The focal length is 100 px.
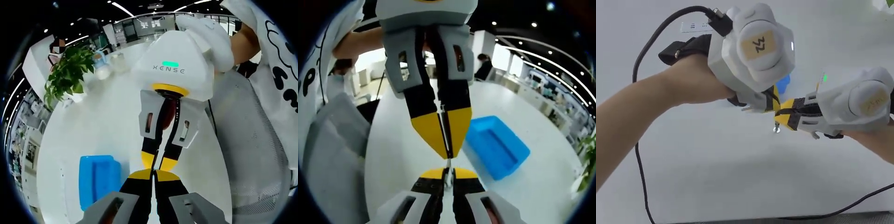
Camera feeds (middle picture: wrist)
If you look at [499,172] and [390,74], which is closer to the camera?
[390,74]

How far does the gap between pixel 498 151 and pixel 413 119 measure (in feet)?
0.896

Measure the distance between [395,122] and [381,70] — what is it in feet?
11.601

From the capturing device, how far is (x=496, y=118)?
0.304 metres

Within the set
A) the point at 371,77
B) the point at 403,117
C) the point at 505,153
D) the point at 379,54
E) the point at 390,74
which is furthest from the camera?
the point at 371,77

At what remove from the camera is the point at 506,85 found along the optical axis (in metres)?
2.243

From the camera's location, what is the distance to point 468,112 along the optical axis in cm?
8.6

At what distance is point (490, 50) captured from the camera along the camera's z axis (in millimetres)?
2632

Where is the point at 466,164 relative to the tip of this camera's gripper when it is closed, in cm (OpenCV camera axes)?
(3.8, 4.9, 9.3)

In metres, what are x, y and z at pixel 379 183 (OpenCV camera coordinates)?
(-0.147, 0.139, 0.138)

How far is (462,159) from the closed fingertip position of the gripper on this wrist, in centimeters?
11.6

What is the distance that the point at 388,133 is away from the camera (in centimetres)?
25.7

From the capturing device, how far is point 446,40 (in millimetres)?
66

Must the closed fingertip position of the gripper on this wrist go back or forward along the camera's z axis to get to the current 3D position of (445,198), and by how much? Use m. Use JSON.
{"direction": "forward", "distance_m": 0.021}

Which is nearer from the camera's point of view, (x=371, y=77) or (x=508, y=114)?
(x=508, y=114)

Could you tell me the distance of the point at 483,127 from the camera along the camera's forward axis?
30.8 centimetres

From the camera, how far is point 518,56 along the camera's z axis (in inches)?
121.70

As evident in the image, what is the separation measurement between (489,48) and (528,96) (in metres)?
2.193

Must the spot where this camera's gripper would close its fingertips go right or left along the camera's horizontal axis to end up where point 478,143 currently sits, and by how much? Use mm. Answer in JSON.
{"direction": "right", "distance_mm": 73}

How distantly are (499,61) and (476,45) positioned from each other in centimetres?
128.7

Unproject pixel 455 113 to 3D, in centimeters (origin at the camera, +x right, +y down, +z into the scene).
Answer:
(0.7, -0.4, 8.5)

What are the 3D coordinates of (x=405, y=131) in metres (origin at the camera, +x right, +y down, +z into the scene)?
(-0.131, 0.037, 0.279)

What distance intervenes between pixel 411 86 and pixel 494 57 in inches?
166.08

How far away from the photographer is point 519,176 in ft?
0.606

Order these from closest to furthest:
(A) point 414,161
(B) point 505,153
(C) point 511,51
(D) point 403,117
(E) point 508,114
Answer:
(A) point 414,161
(B) point 505,153
(D) point 403,117
(E) point 508,114
(C) point 511,51

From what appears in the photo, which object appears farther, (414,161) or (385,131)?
(385,131)
